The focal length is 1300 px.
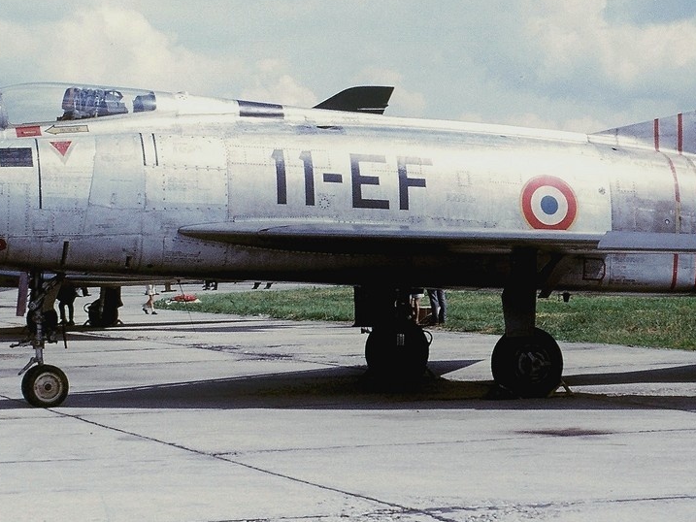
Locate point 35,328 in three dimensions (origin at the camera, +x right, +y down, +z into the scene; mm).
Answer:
(-3050, 657, 12721)

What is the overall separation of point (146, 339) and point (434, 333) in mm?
5909

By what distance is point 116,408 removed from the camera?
12.8 metres

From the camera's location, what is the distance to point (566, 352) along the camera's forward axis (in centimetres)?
2155

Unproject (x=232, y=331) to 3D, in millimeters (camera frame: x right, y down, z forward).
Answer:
(-2545, 1543, 28774)

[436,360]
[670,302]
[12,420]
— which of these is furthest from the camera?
[670,302]

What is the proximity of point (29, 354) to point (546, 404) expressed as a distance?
1080 centimetres

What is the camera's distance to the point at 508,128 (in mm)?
15010

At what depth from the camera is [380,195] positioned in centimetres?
1360

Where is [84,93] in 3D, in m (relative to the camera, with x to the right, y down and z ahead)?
(-2.67, -1.70, 13.09)

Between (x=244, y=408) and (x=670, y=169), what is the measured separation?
235 inches

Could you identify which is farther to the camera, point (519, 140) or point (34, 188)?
point (519, 140)

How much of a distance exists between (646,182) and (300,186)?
428 centimetres

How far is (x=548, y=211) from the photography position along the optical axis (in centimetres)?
1430

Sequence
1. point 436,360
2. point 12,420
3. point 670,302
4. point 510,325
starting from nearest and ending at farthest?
point 12,420, point 510,325, point 436,360, point 670,302

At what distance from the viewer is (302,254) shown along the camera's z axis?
13553 millimetres

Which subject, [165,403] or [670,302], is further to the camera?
[670,302]

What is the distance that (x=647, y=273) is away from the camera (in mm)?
14728

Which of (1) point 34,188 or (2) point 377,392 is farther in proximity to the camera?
(2) point 377,392

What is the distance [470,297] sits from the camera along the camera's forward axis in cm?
4319

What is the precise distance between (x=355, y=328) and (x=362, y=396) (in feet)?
47.7

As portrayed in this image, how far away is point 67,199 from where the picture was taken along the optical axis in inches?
494

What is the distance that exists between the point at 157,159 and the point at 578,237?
174 inches
